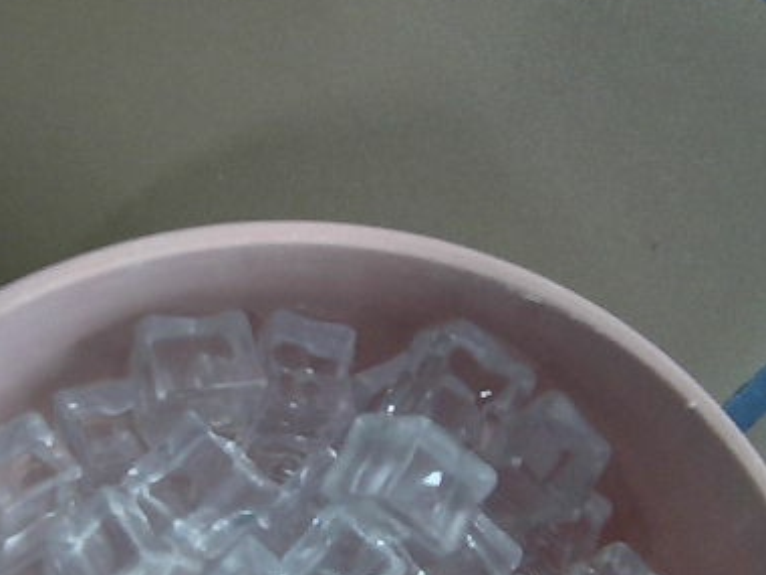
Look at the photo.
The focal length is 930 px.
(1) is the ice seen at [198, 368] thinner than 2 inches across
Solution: Yes.
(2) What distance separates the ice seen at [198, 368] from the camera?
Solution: The depth is 0.196 metres.
